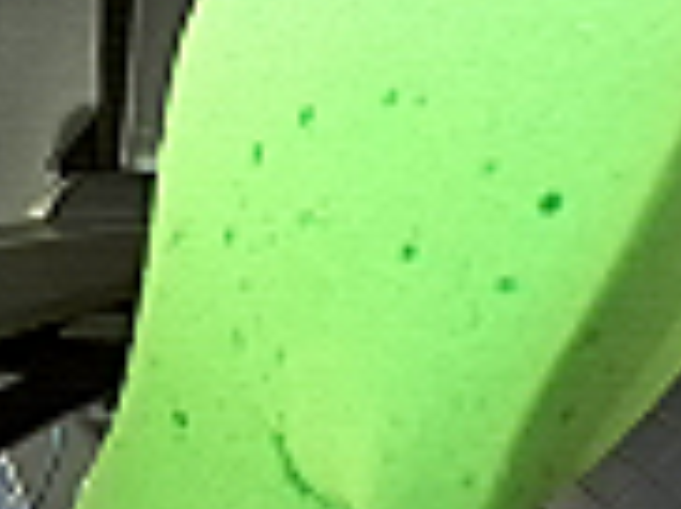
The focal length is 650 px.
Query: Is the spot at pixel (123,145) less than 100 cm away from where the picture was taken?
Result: yes
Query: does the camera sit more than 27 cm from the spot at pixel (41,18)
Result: yes
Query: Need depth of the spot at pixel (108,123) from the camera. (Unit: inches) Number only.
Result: 19.5
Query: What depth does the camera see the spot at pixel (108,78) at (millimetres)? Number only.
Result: 497
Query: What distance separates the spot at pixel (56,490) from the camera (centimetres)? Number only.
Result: 49.9
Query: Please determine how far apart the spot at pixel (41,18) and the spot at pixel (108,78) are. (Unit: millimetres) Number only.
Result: 77
